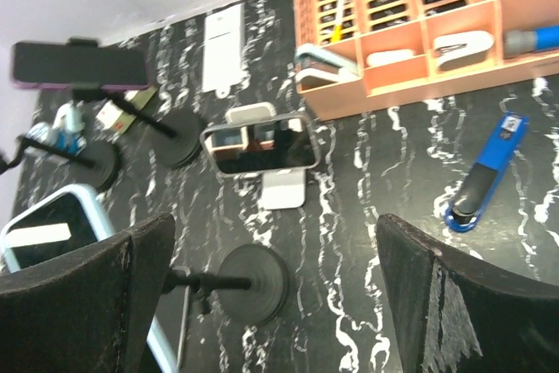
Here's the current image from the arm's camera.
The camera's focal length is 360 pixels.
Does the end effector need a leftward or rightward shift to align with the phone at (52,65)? left
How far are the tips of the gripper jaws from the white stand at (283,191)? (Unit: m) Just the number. 0.377
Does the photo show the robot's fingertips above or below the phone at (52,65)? below
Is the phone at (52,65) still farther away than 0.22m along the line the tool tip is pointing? yes
